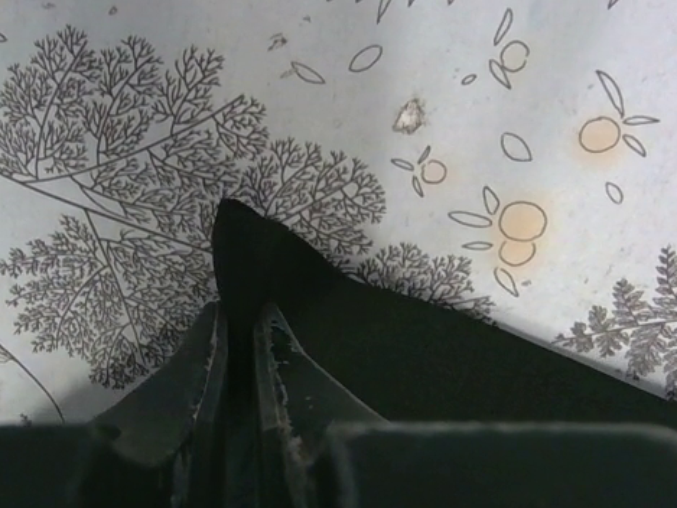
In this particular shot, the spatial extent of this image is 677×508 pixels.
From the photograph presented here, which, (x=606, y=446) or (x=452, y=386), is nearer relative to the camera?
(x=606, y=446)

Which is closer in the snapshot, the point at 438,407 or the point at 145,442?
the point at 145,442

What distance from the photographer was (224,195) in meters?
0.140

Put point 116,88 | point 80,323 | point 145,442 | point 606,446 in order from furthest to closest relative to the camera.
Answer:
1. point 80,323
2. point 116,88
3. point 145,442
4. point 606,446

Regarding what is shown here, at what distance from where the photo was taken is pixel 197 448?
0.068 metres

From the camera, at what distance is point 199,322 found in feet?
0.415

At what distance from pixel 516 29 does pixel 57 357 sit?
0.435 feet

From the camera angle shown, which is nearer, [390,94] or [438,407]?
[390,94]

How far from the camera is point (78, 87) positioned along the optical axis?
12.6 cm

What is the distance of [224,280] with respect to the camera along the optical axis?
0.140 metres

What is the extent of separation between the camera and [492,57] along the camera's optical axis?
5.22 inches

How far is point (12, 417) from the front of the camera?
162mm

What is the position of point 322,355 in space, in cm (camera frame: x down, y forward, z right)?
(2.4, 15.0, -0.4)

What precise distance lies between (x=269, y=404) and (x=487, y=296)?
8.3 cm

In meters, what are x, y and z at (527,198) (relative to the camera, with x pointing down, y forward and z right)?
(-0.013, 0.147, 0.042)

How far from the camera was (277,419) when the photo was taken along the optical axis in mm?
81

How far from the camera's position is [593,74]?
0.136 metres

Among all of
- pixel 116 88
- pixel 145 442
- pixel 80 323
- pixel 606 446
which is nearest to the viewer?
pixel 606 446

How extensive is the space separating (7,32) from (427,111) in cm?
9.0

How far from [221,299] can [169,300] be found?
1.9 centimetres

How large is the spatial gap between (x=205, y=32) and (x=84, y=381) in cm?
9.6

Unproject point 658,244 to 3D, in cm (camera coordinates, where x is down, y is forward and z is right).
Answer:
(-0.2, 15.6, 7.3)

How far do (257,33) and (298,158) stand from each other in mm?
28
